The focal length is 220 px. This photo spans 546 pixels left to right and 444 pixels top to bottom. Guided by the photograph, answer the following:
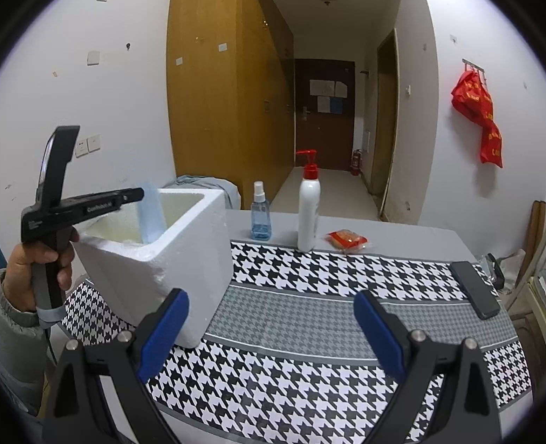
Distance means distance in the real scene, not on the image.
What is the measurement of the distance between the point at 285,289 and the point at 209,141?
4.473 ft

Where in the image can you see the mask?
(153, 216)

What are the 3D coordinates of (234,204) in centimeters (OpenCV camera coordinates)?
(-26.7, -12.3, 147.0)

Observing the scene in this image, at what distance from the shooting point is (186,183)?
1.52 m

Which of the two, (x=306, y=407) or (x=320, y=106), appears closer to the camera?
(x=306, y=407)

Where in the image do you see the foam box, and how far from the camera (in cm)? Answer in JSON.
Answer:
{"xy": [186, 259], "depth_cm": 21.7}

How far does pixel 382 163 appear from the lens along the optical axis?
2.45m

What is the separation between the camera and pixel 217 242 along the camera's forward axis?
0.961 ft

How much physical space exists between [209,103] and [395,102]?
213.6 centimetres

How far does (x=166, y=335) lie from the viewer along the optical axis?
3.09 inches

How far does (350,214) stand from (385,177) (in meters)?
0.85

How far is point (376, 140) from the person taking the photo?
2379 millimetres

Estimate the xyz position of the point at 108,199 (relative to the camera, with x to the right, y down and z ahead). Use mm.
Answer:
(-163, -25, 167)

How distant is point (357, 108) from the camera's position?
3.12 meters

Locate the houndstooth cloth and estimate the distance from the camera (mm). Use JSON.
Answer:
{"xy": [305, 378], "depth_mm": 206}

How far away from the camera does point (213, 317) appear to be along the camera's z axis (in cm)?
29.1

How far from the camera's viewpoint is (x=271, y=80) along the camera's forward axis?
1.91m

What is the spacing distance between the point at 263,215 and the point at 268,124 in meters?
1.86

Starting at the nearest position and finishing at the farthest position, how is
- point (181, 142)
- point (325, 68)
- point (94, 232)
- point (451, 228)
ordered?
1. point (94, 232)
2. point (451, 228)
3. point (181, 142)
4. point (325, 68)

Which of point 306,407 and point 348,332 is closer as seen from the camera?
point 306,407
